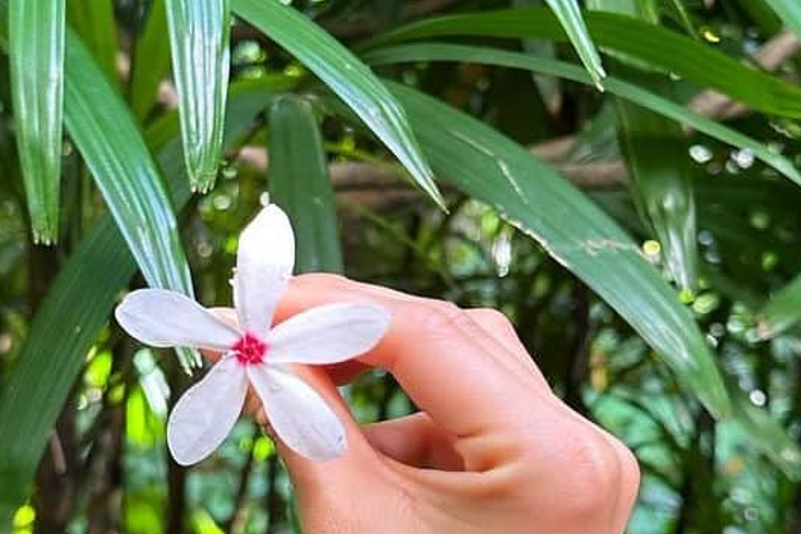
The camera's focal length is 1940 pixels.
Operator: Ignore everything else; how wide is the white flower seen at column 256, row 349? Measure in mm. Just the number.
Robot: 62
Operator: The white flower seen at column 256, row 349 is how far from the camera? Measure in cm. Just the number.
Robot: 48.8
